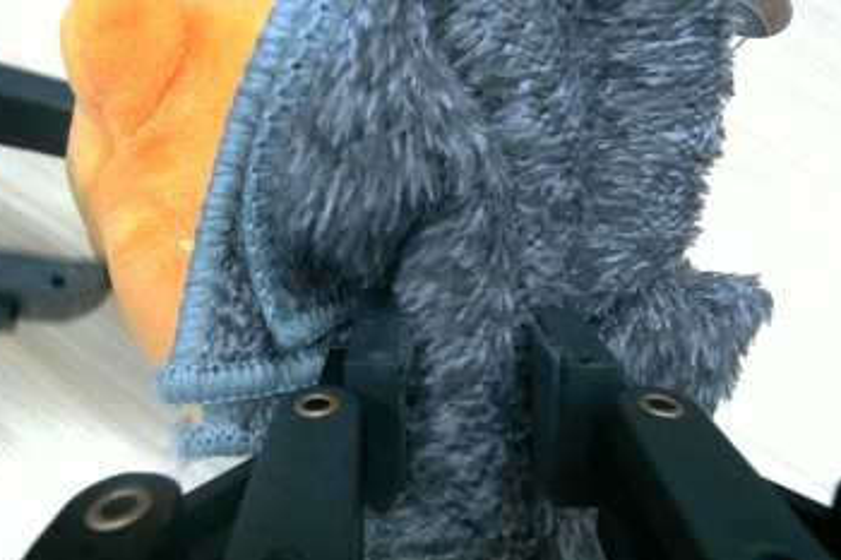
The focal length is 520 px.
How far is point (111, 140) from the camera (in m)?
0.103
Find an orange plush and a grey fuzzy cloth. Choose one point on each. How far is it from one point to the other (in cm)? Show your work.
Orange plush: pixel (150, 145), depth ≈ 10.2 cm
Grey fuzzy cloth: pixel (484, 181), depth ≈ 8.4 cm
Gap across the image ≈ 6.4 cm
Depth gap = 10.2 - 8.4 = 1.8 cm
Total distance = √(gap across the image² + depth gap²) = √(6.4² + 1.8²) = 6.6 cm
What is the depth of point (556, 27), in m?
0.089
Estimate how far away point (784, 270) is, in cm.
21.6
